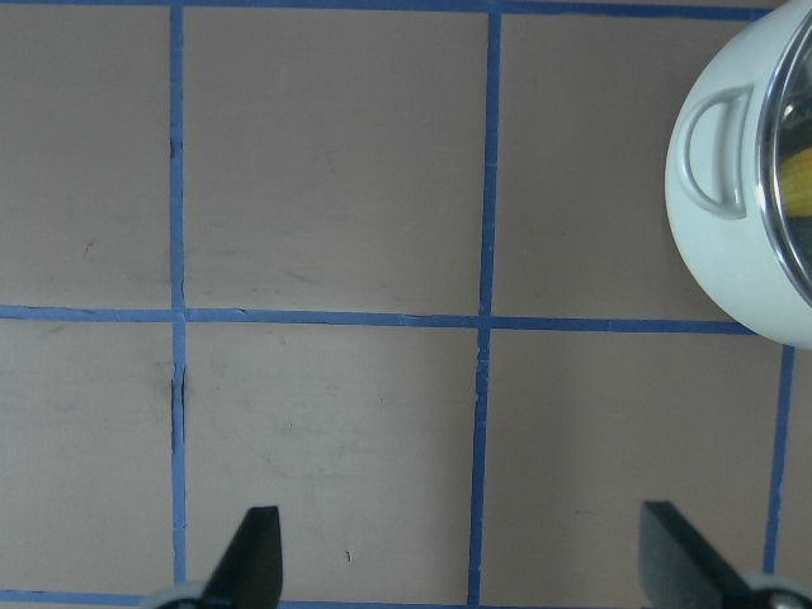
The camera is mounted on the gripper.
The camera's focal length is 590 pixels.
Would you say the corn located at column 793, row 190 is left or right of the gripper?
right

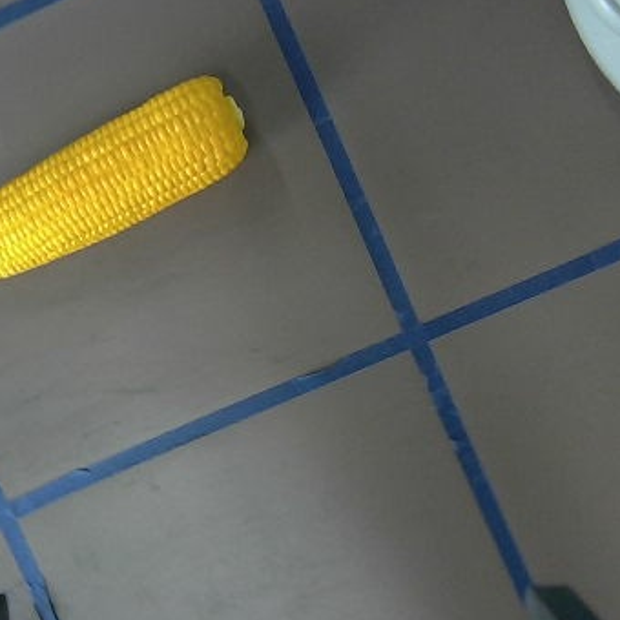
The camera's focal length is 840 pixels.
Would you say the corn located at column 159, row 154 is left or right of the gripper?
left

